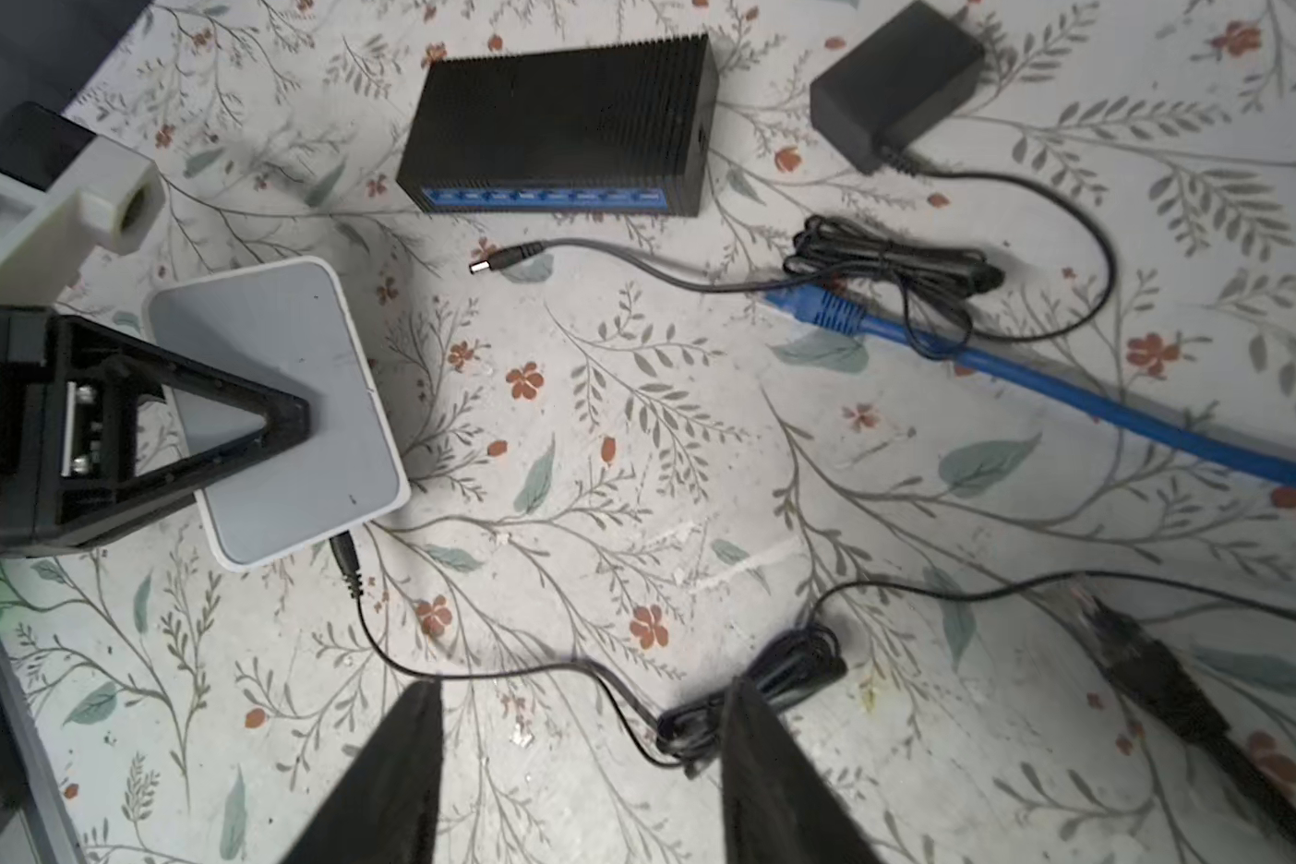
Q: Which one would leave less free room on a small plate if set down on it, the plug at x=899, y=83 or the black box at x=560, y=129?
A: the black box
Q: To hold on to the plug at x=899, y=83 with a single half-width crop, which side should I cut away, right or left?
A: left
